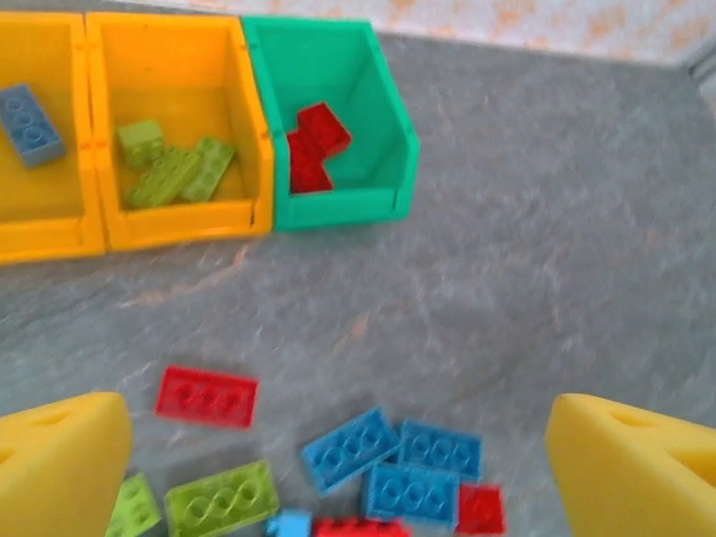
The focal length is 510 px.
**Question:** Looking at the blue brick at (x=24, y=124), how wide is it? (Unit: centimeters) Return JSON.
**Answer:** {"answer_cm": 3.3}

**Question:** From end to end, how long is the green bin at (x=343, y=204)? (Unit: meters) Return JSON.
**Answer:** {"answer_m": 0.185}

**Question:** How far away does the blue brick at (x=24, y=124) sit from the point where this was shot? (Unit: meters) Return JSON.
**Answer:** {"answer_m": 0.391}

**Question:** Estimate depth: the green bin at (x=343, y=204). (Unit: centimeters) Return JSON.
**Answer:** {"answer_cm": 41.1}

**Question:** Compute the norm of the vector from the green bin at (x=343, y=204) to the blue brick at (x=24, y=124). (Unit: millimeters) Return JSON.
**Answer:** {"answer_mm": 258}

